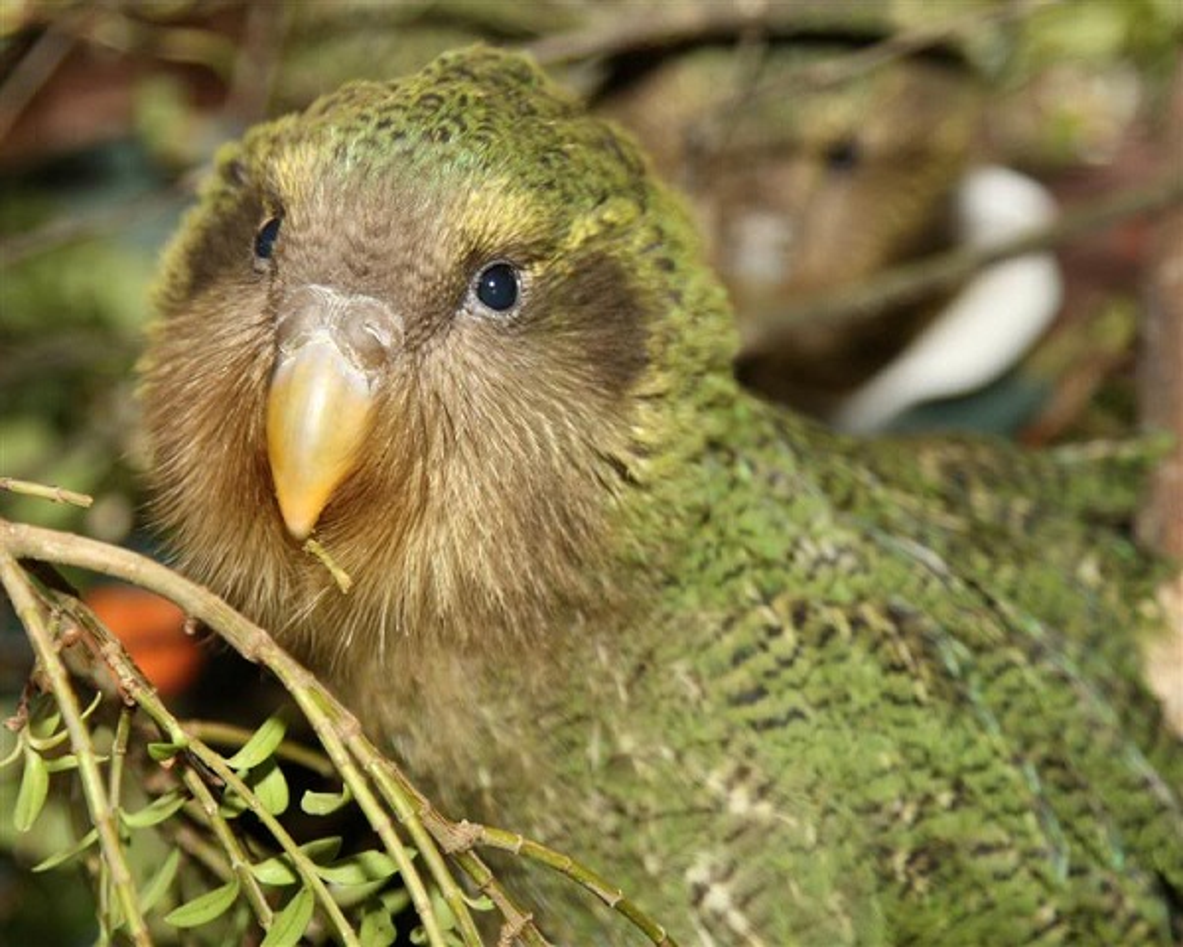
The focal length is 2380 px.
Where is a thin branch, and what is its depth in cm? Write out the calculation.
Pixel: (168, 730)
Edge pixels: (66, 596), (271, 920)
Size in the image = sqrt((271 - 66)**2 + (920 - 596)**2) = 383 px
True size ~ 8.5 cm
Distance from the camera = focal length * true size / size in the image = 2380 * 8.5 / 383 = 52.8 cm
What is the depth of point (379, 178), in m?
0.591
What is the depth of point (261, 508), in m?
0.617
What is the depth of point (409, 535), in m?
0.610
